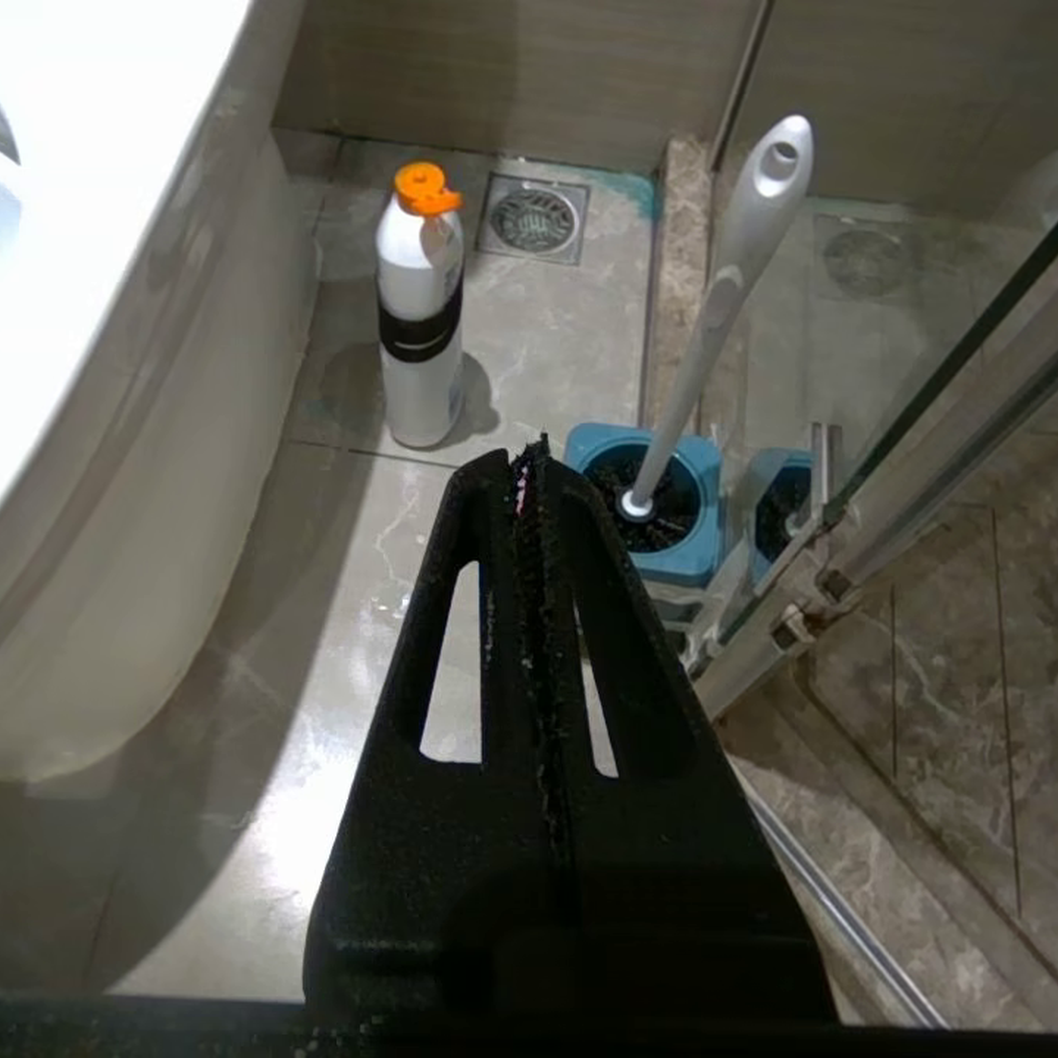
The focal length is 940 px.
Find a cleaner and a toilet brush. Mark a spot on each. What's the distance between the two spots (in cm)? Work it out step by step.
Cleaner: pixel (419, 315), depth ≈ 63.6 cm
Toilet brush: pixel (728, 278), depth ≈ 39.5 cm
Difference in the image plane ≈ 13.7 cm
Depth difference = 63.6 - 39.5 = 24.1 cm
Distance = √(difference in the image plane² + depth difference²) = √(13.7² + 24.1²) = 27.7 cm
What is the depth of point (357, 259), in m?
0.89
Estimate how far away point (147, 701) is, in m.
0.69
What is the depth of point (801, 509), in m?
0.42
